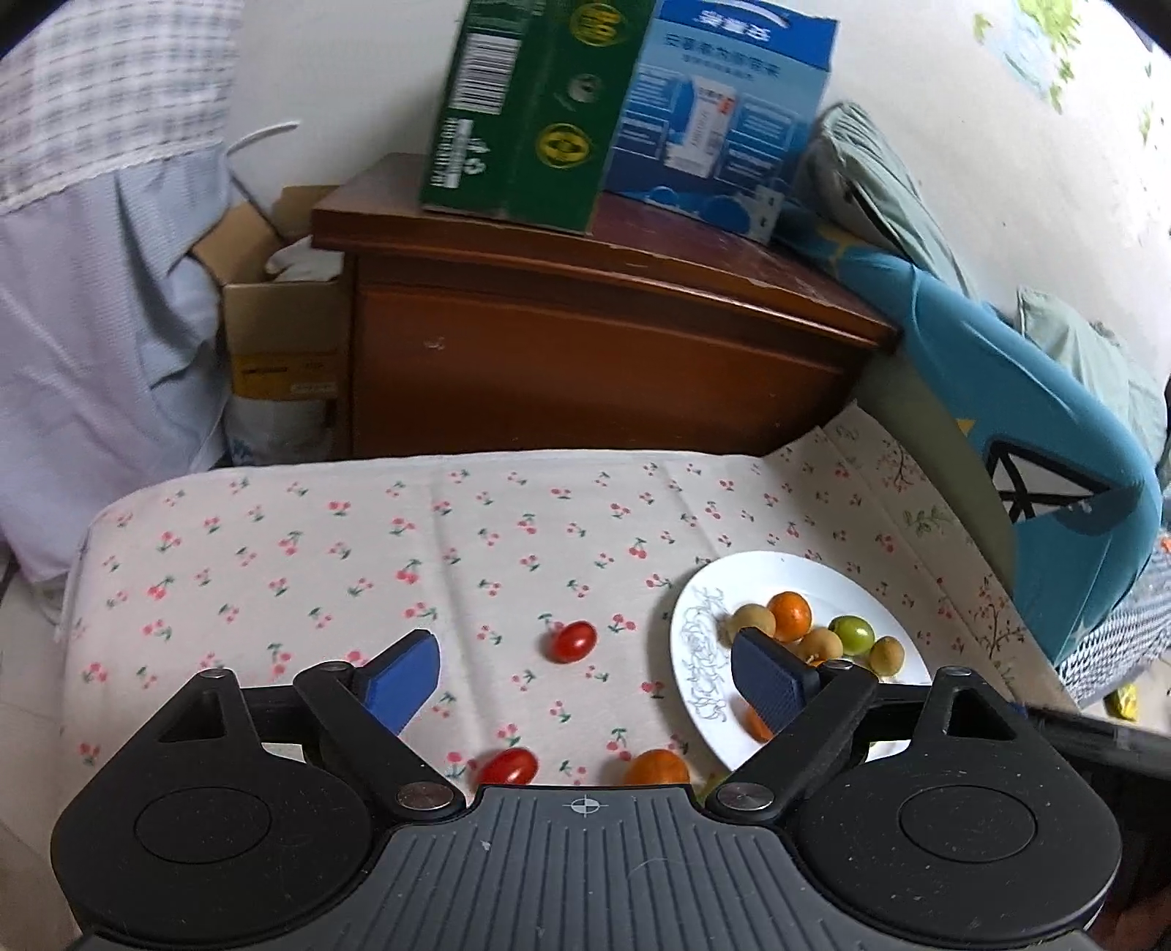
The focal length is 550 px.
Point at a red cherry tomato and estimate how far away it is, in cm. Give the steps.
Pixel: (575, 638)
Opposite edges: (551, 658), (594, 628)
Apparent size = sqrt((594 - 551)**2 + (658 - 628)**2) = 52 px
Actual size ~ 2.8 cm
Depth = focal length * actual size / apparent size = 550 * 2.8 / 52 = 29.6 cm
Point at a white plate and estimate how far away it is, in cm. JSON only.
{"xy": [730, 582], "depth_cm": 35.8}
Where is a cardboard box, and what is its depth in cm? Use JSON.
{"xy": [539, 77], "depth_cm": 25.7}
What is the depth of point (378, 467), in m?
0.358
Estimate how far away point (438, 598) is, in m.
0.299
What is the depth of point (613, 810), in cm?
5.7
